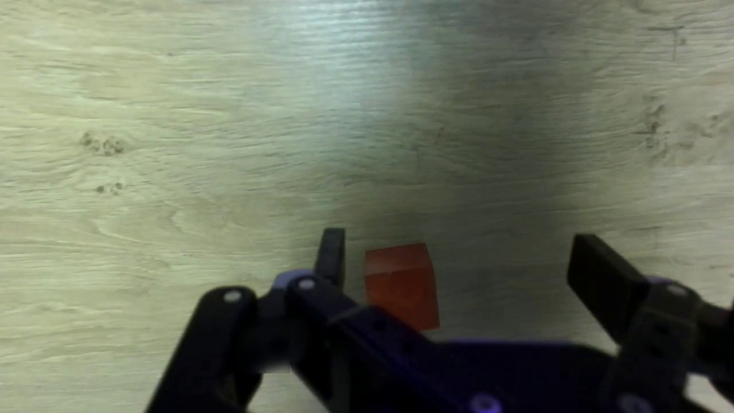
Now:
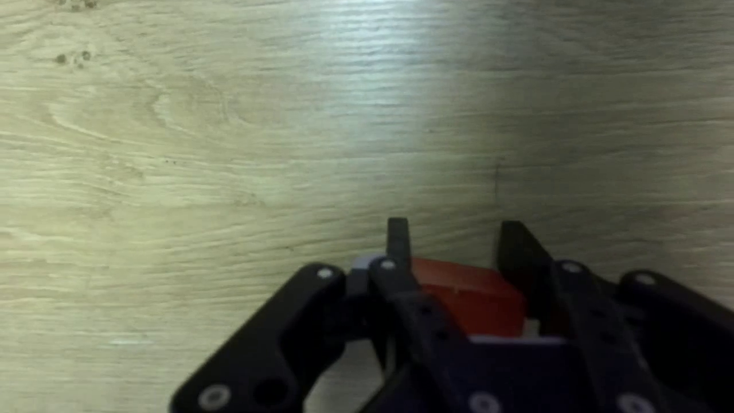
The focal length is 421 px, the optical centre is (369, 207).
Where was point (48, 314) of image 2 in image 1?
[109, 360]
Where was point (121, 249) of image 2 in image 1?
[158, 315]
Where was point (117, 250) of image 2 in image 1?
[155, 315]
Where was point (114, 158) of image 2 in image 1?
[147, 254]
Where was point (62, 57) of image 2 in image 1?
[101, 188]
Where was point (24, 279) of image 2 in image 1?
[89, 338]
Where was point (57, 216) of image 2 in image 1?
[109, 295]
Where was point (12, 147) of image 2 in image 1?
[70, 250]
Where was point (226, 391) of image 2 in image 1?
on the gripper
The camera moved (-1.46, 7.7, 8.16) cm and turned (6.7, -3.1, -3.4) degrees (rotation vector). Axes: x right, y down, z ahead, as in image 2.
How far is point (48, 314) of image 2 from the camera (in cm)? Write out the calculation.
Same point in image 1: (109, 360)
Lens distortion: small
Without the rotation = (109, 360) rotated by (-6.7, 3.1, 3.4) degrees = (118, 397)
Disparity in y = 397 - 314 = 83 px
Pixels from centre = 397 - 207 = 190 px
Depth = (focal length × move down - pixels from centre × move ahead) / disparity = (421 × 7.7 - 190 × 8.16) / 83 = (3241.7 - 1550.4) / 83 = 1691.3 / 83 = 20.4 cm
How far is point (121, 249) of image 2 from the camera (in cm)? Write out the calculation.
Same point in image 1: (158, 315)
Lens distortion: small
Without the rotation = (158, 315) rotated by (-6.7, 3.1, 3.4) degrees = (171, 353)
Disparity in y = 353 - 249 = 104 px
Pixels from centre = 353 - 207 = 146 px
Depth = (focal length × move down - pixels from centre × move ahead) / disparity = (421 × 7.7 - 146 × 8.16) / 104 = (3241.7 - 1191.36) / 104 = 2050.34 / 104 = 19.7 cm
